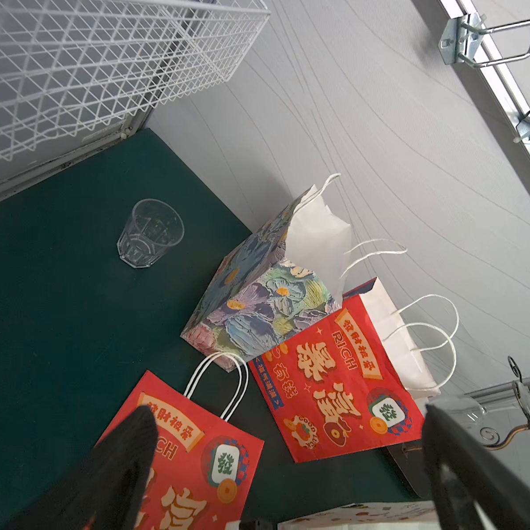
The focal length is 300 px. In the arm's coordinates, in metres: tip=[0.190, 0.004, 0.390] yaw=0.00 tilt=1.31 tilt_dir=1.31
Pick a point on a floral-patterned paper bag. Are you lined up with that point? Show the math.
Floral-patterned paper bag: at (275, 285)
Going straight down, the gripper lands at: (30, 505)
Gap right in the picture ≈ 0.131 m
Gap up in the picture ≈ 0.205 m
Picture right, in the arm's axes = (cos(yaw), sin(yaw)) = (cos(0.00), sin(0.00)) = (1.000, 0.000)
Picture up, in the arm's axes = (-sin(yaw), cos(yaw)) = (0.000, 1.000)
Move = gap right · picture right + gap up · picture up = 0.131 · (1.000, 0.000) + 0.205 · (0.000, 1.000) = (0.131, 0.205) m
Goal = tip + move = (0.190, 0.004) + (0.131, 0.205) = (0.321, 0.209) m
Distance to move = √(0.131² + 0.205²) = 0.243 m
Lined up (within 0.02 m)? 0.243 ≥ 0.02, so no
